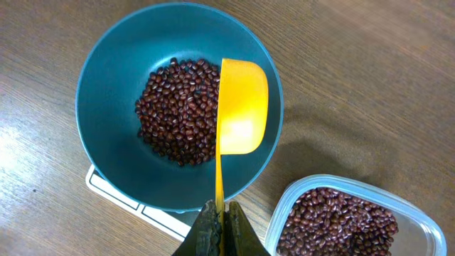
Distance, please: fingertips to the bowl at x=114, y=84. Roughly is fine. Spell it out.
Seven inches
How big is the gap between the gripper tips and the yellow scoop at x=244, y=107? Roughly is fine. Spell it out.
Two inches
